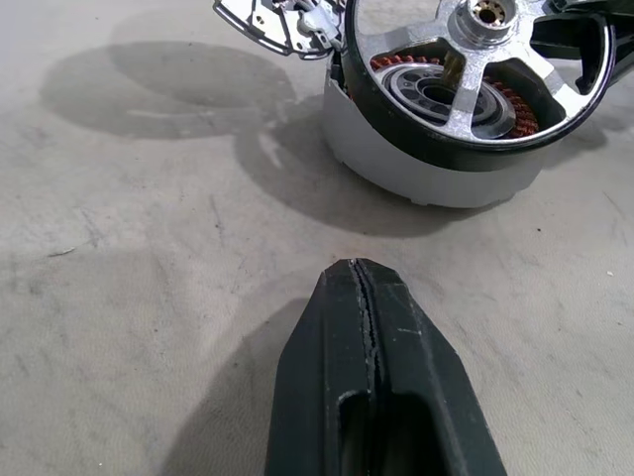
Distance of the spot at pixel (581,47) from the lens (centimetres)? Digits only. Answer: 13.1
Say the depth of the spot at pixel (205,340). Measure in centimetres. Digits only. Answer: 10.1
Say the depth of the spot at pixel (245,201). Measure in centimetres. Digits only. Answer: 13.4
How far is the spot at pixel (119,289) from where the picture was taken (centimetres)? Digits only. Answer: 10.8
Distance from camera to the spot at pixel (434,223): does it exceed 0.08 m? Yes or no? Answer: yes
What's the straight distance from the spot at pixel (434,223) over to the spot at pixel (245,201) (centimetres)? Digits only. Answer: 6.6
